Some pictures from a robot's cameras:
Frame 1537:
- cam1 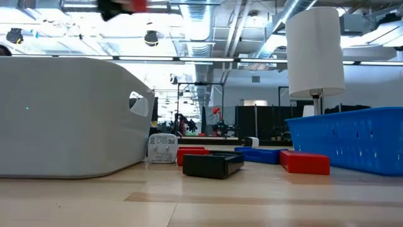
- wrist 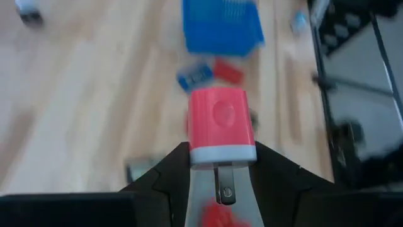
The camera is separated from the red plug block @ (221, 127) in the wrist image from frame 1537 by 8.8 cm.
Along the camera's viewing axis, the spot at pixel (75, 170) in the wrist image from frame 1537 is 28.8 cm out.
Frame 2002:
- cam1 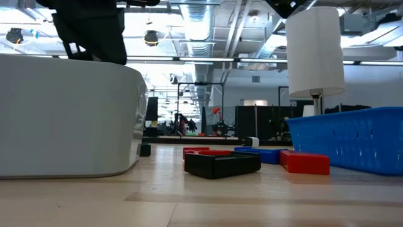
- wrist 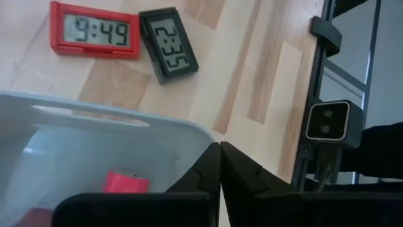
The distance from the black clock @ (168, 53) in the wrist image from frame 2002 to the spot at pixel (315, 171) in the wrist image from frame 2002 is 20.3 cm.
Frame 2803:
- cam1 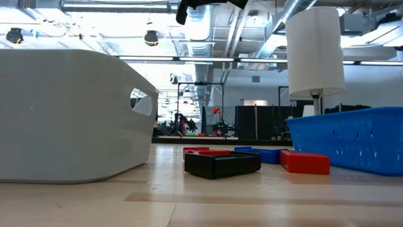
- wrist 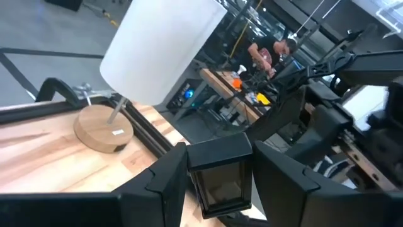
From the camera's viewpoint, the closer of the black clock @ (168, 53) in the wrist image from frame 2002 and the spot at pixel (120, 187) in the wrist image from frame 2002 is the spot at pixel (120, 187) in the wrist image from frame 2002.
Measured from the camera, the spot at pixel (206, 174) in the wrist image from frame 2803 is 10.9 cm away.
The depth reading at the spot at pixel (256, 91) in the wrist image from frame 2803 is 212.6 cm.
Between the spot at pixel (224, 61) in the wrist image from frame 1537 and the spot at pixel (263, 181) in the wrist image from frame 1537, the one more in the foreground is the spot at pixel (263, 181) in the wrist image from frame 1537.
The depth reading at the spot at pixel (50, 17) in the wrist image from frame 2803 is 266.5 cm.
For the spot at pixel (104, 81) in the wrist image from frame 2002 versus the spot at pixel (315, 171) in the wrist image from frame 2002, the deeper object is the spot at pixel (315, 171) in the wrist image from frame 2002.
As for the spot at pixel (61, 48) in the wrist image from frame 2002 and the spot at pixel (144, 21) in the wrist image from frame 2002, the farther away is the spot at pixel (144, 21) in the wrist image from frame 2002.
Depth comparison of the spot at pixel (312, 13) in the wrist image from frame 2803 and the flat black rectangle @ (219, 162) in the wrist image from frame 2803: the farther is the spot at pixel (312, 13) in the wrist image from frame 2803.
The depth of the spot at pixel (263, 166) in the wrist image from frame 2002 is 22.5 cm.
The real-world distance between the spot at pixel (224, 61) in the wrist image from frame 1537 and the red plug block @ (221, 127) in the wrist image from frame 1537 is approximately 35.1 cm.
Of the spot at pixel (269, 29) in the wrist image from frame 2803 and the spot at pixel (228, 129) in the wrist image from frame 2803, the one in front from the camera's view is the spot at pixel (228, 129) in the wrist image from frame 2803.
